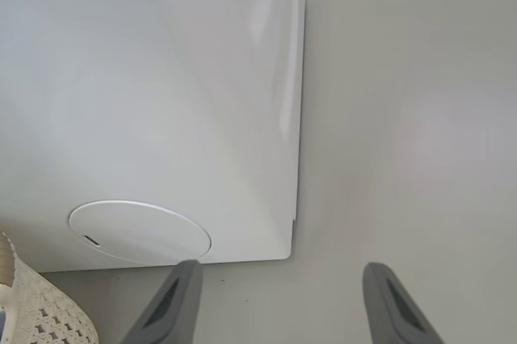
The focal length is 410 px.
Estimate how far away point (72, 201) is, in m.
0.28
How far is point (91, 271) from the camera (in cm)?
40.3
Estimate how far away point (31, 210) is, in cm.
28.8
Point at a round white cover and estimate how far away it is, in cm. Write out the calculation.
Position in the image: (139, 231)
Opposite edges: (72, 210), (204, 254)
Span in pixels = sqrt((204 - 72)**2 + (254 - 210)**2) = 139 px
True span ~ 10.3 cm
Depth = focal length * true span / span in pixels = 410 * 10.3 / 139 = 30.4 cm
